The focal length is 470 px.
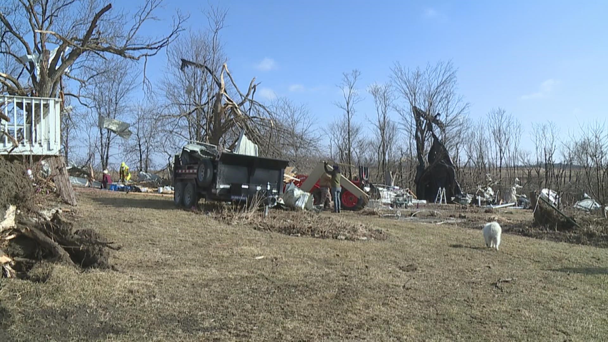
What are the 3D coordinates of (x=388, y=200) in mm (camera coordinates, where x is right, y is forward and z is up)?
(3711, 20484, -1283)

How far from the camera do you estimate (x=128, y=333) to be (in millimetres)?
4000

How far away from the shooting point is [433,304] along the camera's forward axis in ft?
17.8

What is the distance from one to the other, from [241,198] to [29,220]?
650cm

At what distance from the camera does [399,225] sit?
12.8 meters

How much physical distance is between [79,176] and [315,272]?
2672cm

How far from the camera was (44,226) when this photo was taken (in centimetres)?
582

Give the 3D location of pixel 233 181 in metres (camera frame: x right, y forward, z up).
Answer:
(-1.85, 12.26, -0.29)

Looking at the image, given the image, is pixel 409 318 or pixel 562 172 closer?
pixel 409 318

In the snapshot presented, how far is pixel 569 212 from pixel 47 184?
46.8ft

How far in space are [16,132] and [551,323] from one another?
30.0 feet

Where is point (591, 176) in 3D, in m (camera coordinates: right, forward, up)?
(10.50, 17.09, -0.19)

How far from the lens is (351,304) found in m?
5.23

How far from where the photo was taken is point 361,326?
4559 millimetres

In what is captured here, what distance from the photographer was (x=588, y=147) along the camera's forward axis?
56.1 ft

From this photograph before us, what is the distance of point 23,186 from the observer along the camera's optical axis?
6.85m

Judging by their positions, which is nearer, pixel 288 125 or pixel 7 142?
pixel 7 142

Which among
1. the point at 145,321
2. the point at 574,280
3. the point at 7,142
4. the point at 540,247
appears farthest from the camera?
the point at 540,247

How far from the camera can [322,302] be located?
525 centimetres

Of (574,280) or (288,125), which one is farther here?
(288,125)

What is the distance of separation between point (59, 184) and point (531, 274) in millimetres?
9963

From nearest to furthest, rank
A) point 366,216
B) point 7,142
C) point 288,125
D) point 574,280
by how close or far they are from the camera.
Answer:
1. point 574,280
2. point 7,142
3. point 366,216
4. point 288,125

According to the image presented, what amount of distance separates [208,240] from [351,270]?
2.95m
